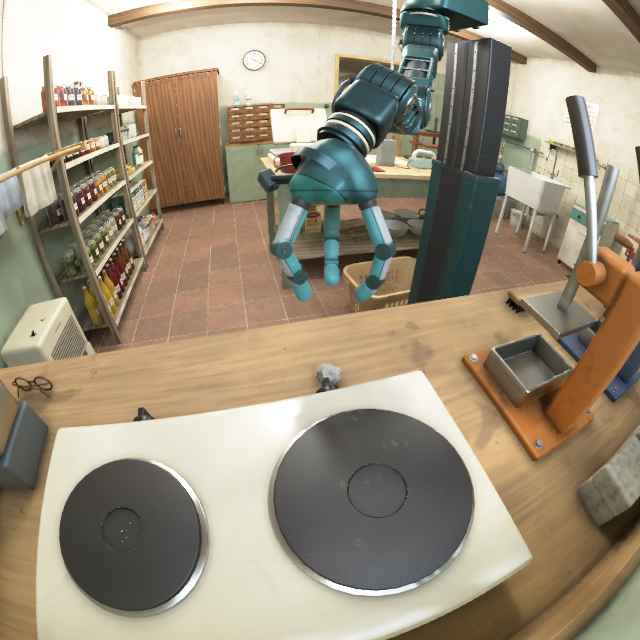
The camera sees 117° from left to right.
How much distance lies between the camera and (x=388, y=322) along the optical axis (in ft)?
1.832

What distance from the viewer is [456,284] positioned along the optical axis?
3.201ft

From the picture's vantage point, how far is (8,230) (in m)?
0.919

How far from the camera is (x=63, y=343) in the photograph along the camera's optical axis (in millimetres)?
1047

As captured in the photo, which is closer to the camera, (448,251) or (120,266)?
(448,251)

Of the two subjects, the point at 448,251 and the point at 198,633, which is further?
the point at 448,251

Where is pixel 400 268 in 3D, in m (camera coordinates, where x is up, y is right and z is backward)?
(0.349, 0.545, -2.054)

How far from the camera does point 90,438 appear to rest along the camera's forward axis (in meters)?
0.265

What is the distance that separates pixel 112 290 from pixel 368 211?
1953mm

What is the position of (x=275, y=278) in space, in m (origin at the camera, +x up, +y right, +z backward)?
(0.308, -0.330, -2.294)

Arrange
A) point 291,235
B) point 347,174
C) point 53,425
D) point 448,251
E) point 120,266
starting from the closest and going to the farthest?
point 347,174 → point 291,235 → point 53,425 → point 448,251 → point 120,266

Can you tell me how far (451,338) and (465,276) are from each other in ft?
1.762

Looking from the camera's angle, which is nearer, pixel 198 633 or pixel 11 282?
pixel 198 633

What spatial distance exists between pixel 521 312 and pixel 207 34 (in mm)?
4507

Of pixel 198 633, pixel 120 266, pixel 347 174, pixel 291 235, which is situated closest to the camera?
pixel 198 633

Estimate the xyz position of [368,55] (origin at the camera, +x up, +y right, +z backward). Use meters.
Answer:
(3.711, 0.680, -3.253)

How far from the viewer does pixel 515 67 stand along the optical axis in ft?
9.103

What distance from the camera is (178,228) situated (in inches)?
124.17

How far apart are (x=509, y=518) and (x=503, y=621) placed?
133 mm

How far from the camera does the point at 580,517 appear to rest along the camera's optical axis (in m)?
0.247

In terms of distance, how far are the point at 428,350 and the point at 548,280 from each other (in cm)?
287.3

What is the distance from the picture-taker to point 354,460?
0.263 m

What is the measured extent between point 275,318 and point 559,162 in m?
3.946
